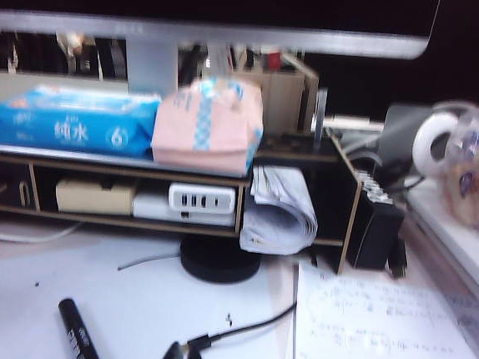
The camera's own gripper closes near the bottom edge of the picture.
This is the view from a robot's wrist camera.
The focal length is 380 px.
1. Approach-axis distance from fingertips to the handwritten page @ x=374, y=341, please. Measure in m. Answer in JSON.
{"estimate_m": 0.178}
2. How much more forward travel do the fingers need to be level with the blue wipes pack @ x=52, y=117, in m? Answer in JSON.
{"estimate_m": 0.344}
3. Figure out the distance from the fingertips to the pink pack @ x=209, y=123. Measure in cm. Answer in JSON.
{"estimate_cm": 33.8}
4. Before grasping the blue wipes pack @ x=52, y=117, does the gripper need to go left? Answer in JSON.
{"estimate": true}
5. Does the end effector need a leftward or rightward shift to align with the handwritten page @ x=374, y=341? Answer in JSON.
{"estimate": "right"}
